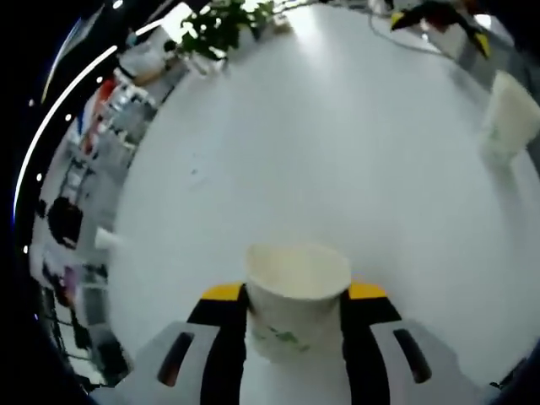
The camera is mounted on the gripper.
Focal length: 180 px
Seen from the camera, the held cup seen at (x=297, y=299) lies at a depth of 8.2cm.
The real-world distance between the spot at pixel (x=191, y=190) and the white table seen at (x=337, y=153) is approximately 24.3cm.
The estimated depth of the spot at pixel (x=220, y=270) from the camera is 20.2cm.
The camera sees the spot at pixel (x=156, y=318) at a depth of 21.9cm.
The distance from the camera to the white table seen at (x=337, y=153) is 19.7cm.
